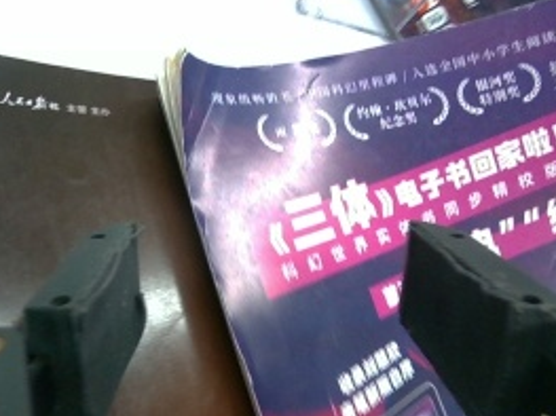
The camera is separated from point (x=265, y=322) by 13.2cm.
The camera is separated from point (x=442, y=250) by 8.3cm.
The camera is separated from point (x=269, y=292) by 13.6cm.
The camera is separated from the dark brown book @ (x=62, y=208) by 11.9cm.
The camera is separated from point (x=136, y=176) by 13.9cm.
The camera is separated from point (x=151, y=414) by 10.6cm.
